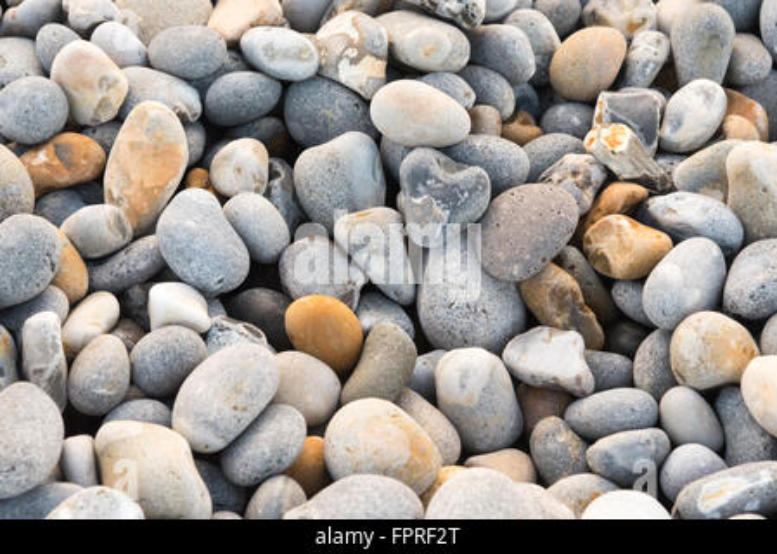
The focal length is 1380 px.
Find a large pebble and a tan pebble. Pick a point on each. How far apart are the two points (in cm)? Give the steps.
Large pebble: pixel (225, 395), depth ≈ 61.3 cm
Tan pebble: pixel (146, 163), depth ≈ 72.6 cm
Offset in the image plane ≈ 12.5 cm
Depth offset = 72.6 - 61.3 = 11.3 cm
Straight-line distance = √(offset in the image plane² + depth offset²) = √(12.5² + 11.3²) = 16.9 cm
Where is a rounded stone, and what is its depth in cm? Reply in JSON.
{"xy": [362, 501], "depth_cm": 57.3}
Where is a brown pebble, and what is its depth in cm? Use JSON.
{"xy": [625, 246], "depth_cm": 71.1}
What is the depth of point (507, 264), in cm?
70.9
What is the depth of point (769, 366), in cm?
63.3
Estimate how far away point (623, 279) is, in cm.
72.1
